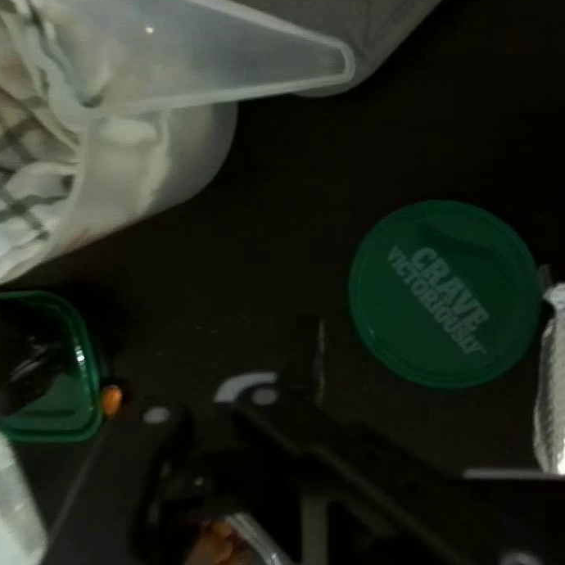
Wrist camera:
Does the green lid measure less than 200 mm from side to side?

Yes.

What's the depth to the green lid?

It's 272 mm away.

